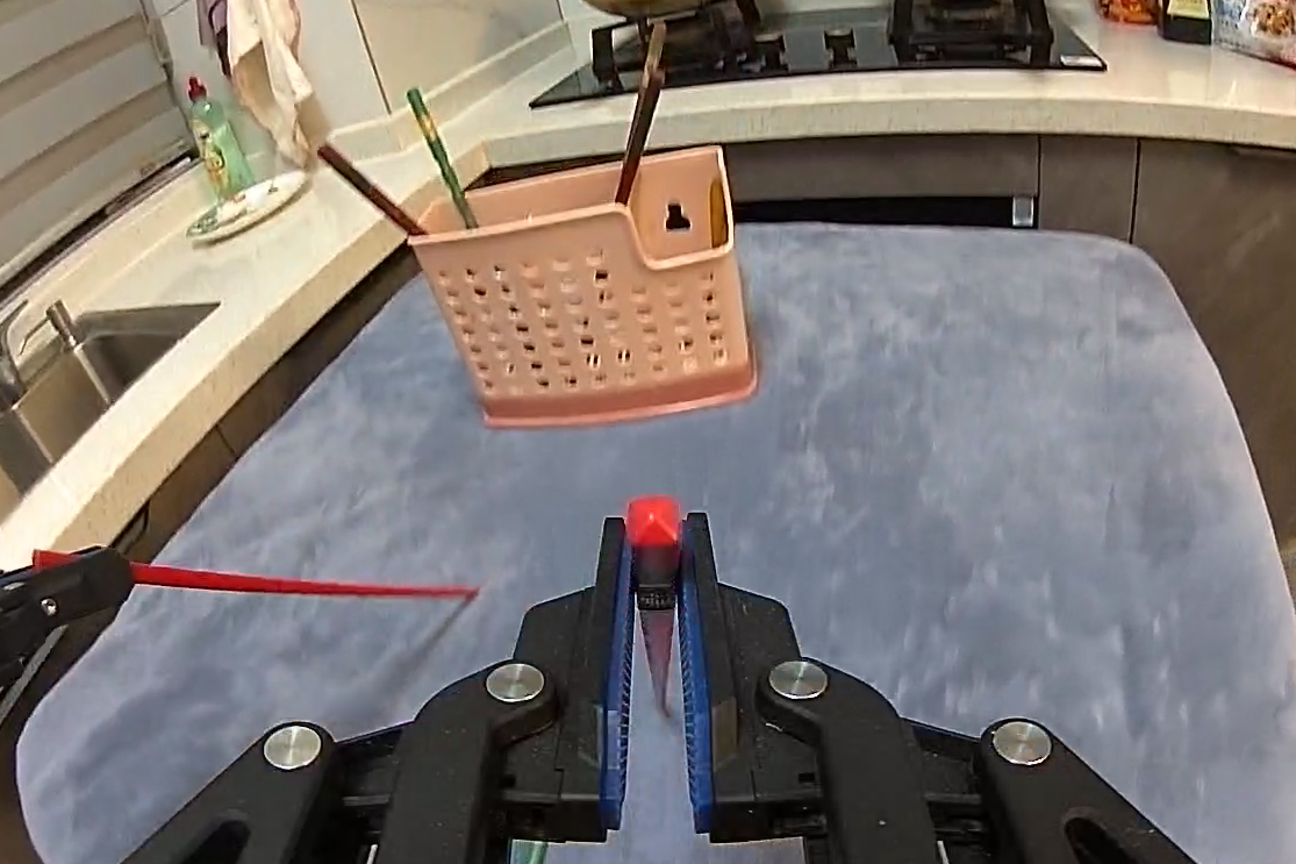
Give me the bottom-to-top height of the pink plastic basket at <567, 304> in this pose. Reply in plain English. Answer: It's 14.3 cm tall.
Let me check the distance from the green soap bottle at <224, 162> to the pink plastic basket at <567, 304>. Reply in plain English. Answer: 92.7 cm or so.
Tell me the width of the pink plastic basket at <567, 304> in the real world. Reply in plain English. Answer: About 18.1 cm across.
